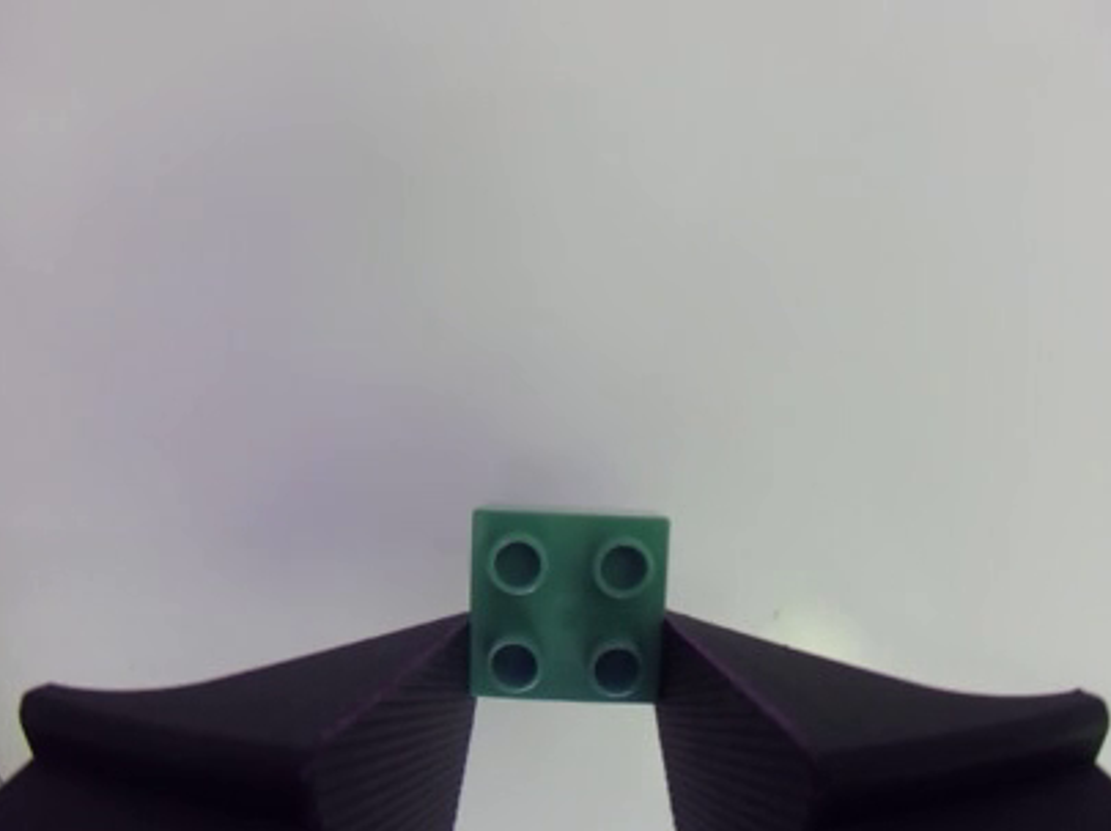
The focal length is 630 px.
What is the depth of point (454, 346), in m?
0.158
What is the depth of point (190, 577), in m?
0.149
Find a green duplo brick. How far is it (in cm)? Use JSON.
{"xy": [574, 607], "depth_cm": 9.9}
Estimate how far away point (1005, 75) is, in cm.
17.7
